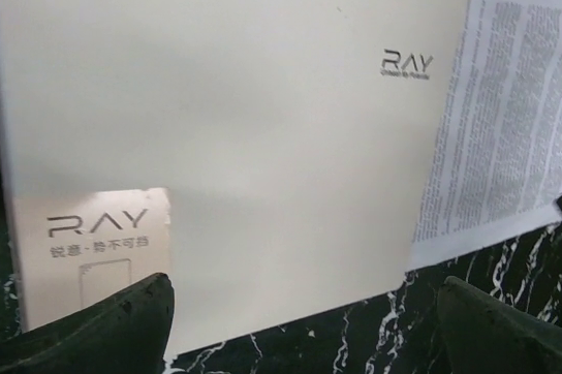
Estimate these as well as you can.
Robot, how far are your fingertips from the sheet located at x=549, y=42? Reply in plain English.
The sheet located at x=549, y=42 is 11.2 inches away.
